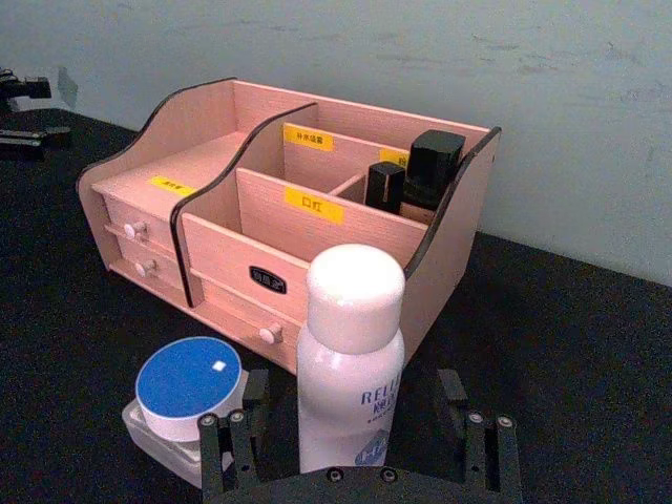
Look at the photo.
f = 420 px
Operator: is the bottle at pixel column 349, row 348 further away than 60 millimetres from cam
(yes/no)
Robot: yes
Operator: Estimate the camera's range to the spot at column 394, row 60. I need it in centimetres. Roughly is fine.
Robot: around 43 centimetres
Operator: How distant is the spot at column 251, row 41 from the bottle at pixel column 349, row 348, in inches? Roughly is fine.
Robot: around 19 inches
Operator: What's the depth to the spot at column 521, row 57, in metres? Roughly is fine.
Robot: around 0.37 metres
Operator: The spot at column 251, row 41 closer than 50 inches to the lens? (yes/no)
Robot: yes
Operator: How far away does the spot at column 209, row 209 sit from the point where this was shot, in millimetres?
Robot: around 309 millimetres
